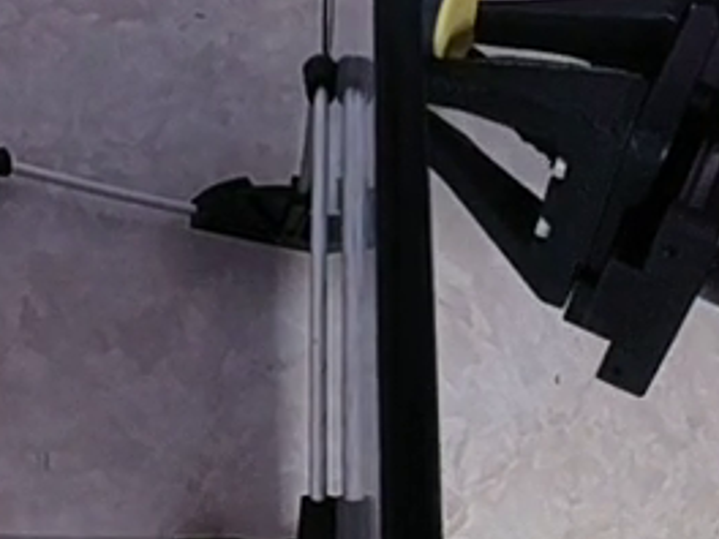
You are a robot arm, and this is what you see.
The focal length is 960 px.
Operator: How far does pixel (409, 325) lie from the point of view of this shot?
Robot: approx. 3.9 in
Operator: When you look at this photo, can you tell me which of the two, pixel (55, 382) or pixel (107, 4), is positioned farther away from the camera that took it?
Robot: pixel (107, 4)
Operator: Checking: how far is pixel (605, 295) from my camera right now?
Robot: approx. 8.6 in
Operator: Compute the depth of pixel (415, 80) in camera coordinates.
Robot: approx. 4.3 in
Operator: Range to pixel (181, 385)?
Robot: approx. 15.2 in
